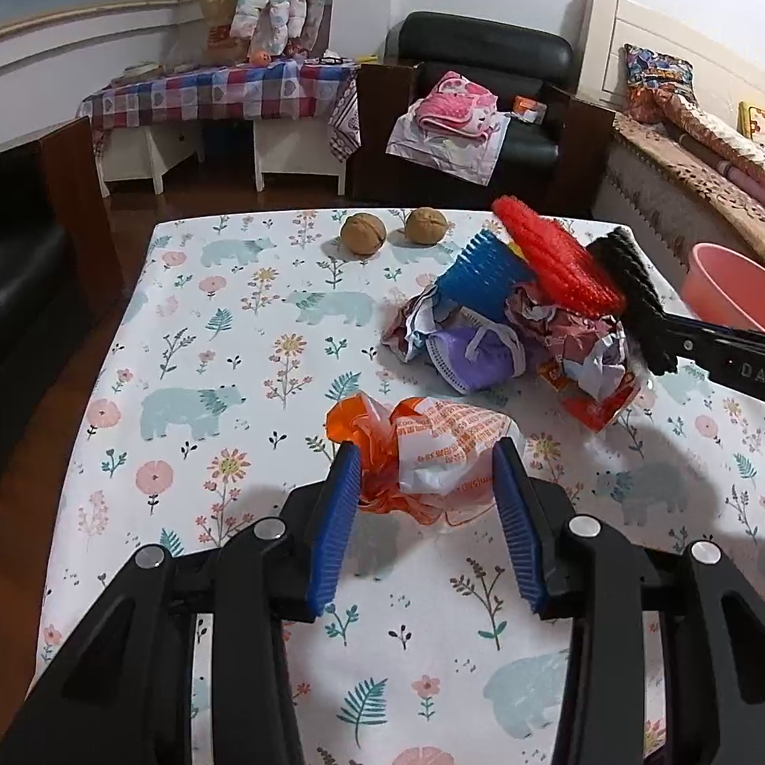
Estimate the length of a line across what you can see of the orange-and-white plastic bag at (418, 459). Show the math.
Physical size ~ 3.6 cm
Opposite edges: (406, 511), (433, 398)
Apparent size = sqrt((433 - 406)**2 + (511 - 398)**2) = 116 px
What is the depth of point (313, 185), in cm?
160.4
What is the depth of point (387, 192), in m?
1.470
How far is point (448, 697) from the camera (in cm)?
12.2
